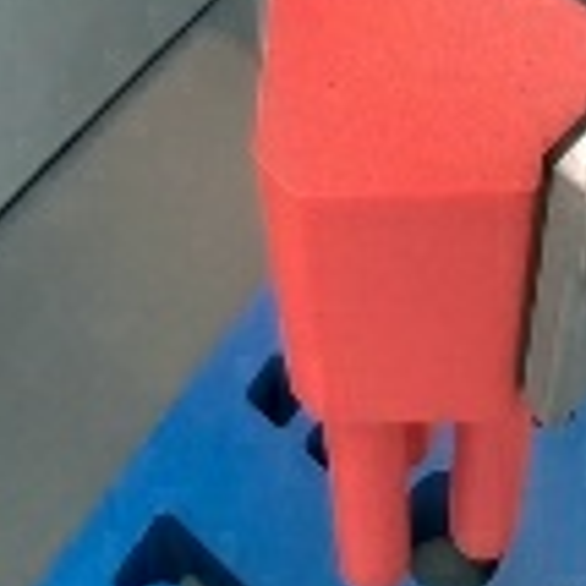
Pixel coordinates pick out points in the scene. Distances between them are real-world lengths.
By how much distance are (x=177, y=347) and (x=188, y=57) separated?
16.4 cm

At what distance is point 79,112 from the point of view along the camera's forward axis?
524mm

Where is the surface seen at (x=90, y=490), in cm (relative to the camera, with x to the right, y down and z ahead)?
(-9.6, 7.1, 41.7)

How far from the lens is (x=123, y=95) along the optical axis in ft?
1.771

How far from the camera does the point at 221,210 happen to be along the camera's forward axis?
19.33 inches

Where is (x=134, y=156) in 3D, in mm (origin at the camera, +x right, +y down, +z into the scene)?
(-90, -58, 515)

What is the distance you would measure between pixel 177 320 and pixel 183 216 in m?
0.053

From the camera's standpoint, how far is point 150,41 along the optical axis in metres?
0.548

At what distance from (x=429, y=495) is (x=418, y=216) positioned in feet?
0.849

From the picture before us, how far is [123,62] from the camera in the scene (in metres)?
0.539

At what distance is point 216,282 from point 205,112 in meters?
0.097

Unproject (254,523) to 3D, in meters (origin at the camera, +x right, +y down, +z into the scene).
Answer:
(-0.015, 0.070, 0.346)

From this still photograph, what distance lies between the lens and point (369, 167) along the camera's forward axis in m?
0.115

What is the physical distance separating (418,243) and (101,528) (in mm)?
266

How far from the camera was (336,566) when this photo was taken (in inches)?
13.15

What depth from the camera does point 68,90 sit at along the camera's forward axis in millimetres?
521

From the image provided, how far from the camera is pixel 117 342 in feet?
1.493
